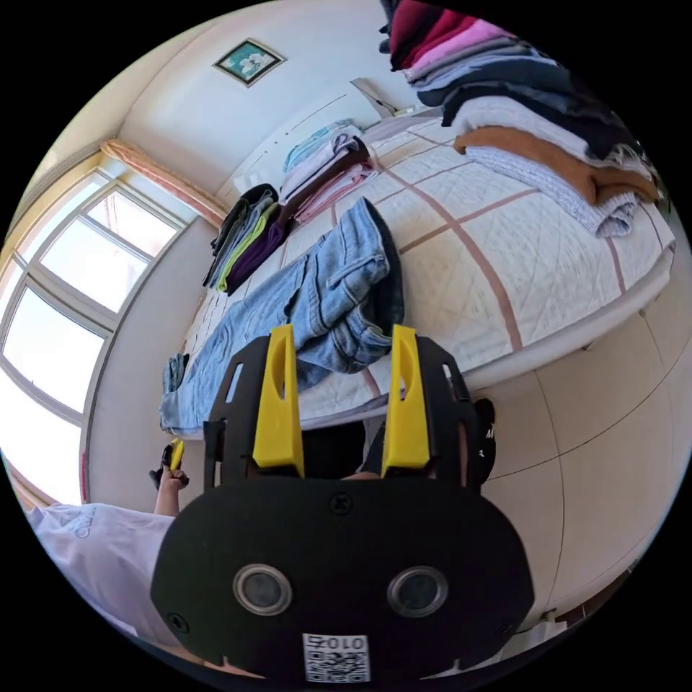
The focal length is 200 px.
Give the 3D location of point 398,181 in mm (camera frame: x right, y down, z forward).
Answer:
(141, -447, 404)

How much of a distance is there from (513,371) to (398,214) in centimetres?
35.1

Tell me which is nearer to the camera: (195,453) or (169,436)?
(169,436)

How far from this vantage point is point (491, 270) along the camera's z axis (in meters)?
0.203

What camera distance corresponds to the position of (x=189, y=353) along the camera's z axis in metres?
1.024

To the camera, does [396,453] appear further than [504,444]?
No

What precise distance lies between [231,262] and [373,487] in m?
0.921

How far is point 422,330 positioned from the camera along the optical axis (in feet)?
0.818

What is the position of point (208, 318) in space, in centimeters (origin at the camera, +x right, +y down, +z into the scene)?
(-77.1, -19.5, 99.5)

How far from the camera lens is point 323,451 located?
1.531ft

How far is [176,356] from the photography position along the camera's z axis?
3.143ft

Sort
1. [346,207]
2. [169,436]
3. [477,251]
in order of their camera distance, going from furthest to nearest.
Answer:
1. [169,436]
2. [346,207]
3. [477,251]

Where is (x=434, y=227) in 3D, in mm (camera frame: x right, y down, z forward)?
(146, -204, 273)

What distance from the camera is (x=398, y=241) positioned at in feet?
1.008

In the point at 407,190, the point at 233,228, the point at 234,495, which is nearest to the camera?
the point at 234,495

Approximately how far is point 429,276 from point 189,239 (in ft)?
8.136

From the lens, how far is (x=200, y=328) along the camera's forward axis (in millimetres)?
1057

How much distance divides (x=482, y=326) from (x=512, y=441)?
675 millimetres

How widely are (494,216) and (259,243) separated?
759 millimetres

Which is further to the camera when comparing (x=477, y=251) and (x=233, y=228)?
(x=233, y=228)

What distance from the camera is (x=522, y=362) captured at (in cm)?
22.8

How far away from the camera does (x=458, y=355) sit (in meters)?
0.233

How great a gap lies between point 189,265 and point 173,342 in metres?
0.822
